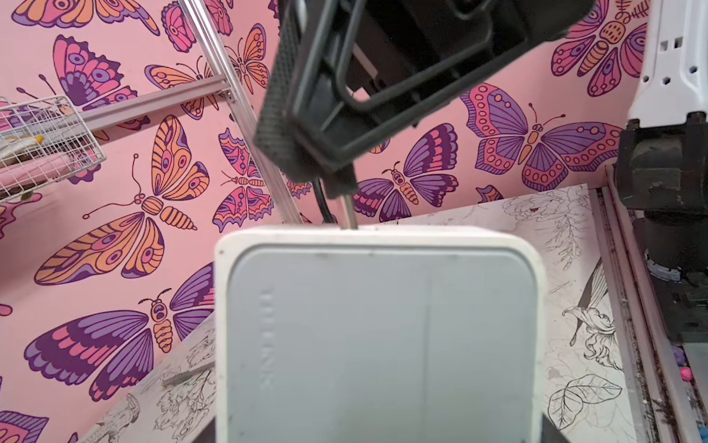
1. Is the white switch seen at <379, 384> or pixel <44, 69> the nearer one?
white switch seen at <379, 384>
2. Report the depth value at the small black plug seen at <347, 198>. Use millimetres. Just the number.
88
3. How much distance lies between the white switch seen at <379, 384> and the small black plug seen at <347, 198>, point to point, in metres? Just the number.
0.039
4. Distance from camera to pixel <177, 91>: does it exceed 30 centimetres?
Yes.
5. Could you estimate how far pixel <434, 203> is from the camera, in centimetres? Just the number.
81.2
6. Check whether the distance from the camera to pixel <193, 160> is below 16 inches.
No.
